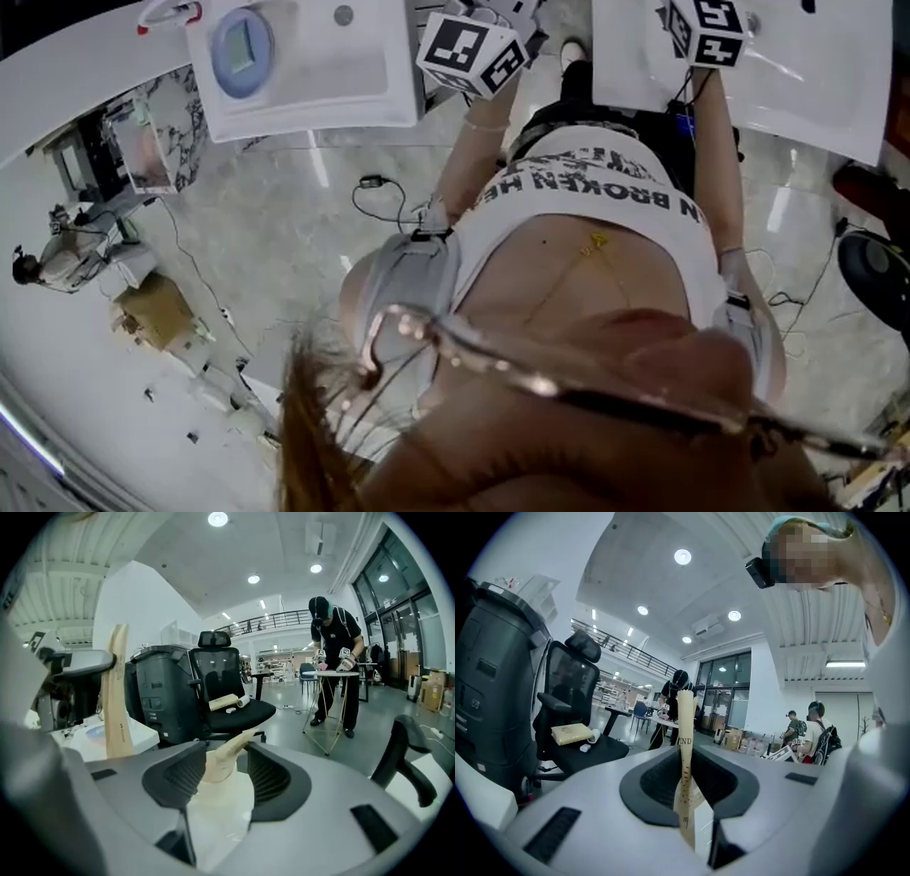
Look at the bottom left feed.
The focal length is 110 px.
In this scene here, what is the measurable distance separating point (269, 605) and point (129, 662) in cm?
632.7

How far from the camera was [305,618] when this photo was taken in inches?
132.52

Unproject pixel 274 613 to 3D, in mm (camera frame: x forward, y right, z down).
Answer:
(4553, 2467, -4175)

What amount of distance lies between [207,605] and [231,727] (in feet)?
21.474

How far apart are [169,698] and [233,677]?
0.608m

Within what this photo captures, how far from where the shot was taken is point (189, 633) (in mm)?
2175

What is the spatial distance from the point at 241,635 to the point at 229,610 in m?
1.989

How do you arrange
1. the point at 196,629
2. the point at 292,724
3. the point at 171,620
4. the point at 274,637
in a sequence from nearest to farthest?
the point at 292,724 < the point at 171,620 < the point at 196,629 < the point at 274,637

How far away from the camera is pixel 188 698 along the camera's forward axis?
0.902 metres

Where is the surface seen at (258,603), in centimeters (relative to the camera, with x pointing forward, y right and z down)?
(445.2, 162.4, -459.9)

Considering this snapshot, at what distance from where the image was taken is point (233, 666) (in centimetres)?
103.1

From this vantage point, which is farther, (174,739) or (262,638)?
(262,638)

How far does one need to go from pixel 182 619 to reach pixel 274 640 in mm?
4015

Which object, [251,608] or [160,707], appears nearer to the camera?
[160,707]

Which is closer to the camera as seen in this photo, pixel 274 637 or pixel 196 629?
pixel 196 629

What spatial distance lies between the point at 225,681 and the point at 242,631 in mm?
5108

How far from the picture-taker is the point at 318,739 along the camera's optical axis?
785 millimetres

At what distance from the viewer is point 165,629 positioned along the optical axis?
5.598ft

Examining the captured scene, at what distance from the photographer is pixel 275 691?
288.6 cm

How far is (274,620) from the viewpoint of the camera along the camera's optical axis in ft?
13.514

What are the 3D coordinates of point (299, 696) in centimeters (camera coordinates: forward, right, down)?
(210.7, 162.1, 8.4)

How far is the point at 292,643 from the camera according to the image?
4.181 metres

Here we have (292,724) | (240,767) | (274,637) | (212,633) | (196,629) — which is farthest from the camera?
(274,637)
